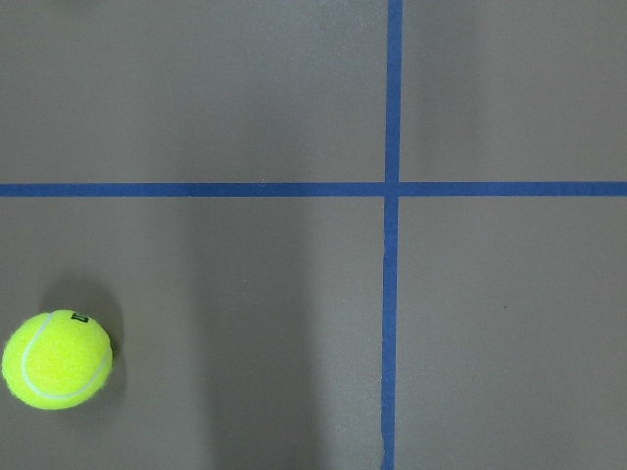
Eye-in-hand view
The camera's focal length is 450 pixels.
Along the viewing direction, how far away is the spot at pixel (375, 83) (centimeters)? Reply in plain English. About 31.9 cm.
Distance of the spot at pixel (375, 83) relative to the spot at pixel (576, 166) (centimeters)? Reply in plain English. Straight line: 15.1 cm.
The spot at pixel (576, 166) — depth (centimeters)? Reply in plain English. That's 31.2 cm.
